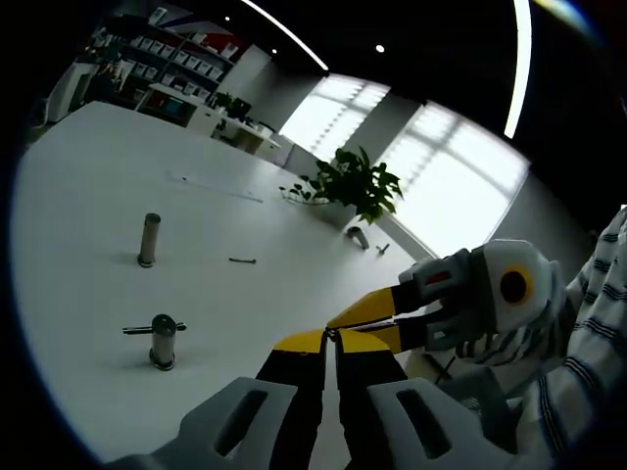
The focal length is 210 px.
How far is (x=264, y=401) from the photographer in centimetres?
4.7

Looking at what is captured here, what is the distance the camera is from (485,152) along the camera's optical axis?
6.154ft

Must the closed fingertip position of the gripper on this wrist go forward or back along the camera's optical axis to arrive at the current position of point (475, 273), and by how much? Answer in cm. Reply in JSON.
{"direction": "forward", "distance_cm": 2.4}

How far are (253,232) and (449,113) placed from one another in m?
3.078

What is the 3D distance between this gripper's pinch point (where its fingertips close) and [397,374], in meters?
0.059

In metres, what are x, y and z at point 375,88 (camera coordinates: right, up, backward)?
(0.835, 2.624, -2.848)

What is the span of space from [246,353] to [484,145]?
9.818 feet

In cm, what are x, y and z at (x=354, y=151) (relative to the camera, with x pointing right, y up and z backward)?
(38.8, 129.0, -284.2)

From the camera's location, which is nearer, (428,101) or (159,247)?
(159,247)

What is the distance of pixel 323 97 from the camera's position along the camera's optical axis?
3456 mm

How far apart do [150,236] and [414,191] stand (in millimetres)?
2633

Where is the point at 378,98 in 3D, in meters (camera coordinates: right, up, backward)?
(0.846, 2.342, -2.798)

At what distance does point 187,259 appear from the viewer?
0.772 feet

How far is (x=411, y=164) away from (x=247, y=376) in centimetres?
278.3

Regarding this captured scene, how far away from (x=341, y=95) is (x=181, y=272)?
162.04 inches

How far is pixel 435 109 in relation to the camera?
88.53 inches

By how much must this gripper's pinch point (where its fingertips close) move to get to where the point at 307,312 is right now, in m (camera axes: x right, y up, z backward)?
(-0.037, -0.061, -0.203)

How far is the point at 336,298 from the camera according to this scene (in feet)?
1.365

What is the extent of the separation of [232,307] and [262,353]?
0.069 m

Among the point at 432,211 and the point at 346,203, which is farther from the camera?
the point at 432,211

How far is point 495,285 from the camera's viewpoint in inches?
4.53

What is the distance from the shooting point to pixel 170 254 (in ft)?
0.719

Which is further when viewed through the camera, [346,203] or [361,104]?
[361,104]

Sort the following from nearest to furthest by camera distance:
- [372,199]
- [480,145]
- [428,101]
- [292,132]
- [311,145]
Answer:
[372,199]
[480,145]
[428,101]
[311,145]
[292,132]

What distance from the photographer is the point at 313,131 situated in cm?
345.8

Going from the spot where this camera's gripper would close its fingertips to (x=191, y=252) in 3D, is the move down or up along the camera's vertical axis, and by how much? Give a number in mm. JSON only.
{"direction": "up", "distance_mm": 39}

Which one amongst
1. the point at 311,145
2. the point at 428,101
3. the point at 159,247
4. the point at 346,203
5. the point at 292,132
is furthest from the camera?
the point at 292,132
